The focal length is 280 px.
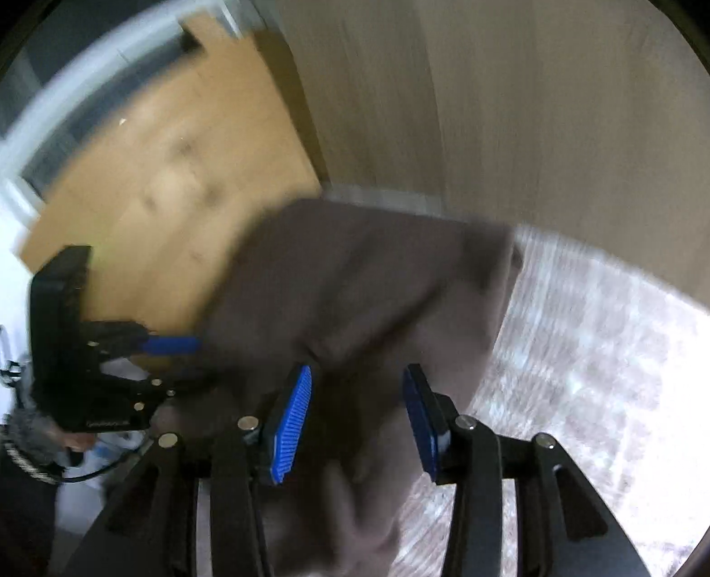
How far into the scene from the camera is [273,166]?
0.34 metres

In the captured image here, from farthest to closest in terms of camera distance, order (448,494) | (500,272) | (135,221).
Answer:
1. (135,221)
2. (500,272)
3. (448,494)

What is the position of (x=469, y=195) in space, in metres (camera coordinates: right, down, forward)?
(0.114, -0.094, 0.253)

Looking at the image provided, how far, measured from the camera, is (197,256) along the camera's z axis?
30.3 cm

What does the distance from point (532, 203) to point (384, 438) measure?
23.0 cm

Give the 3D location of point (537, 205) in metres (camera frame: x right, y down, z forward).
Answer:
(0.167, -0.077, 0.207)

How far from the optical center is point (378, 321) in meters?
0.19

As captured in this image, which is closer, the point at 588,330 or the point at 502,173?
the point at 588,330

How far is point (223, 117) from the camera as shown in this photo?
27.5 cm

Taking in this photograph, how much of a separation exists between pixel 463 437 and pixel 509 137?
22.9 centimetres

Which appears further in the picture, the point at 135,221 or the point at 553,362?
the point at 135,221

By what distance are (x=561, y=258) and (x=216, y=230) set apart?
379mm

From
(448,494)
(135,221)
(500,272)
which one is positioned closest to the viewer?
(448,494)

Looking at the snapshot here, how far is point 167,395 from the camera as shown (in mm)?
154

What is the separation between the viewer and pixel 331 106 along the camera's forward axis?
27.6cm

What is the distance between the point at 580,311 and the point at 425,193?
0.650 feet

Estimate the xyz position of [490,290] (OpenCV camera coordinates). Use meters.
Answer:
(0.095, 0.001, 0.178)

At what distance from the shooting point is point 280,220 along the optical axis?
0.982 ft

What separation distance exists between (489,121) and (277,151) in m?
0.27

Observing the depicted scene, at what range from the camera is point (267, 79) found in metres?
0.29

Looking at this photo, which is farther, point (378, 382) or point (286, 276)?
point (286, 276)

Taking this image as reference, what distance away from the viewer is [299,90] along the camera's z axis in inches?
11.98
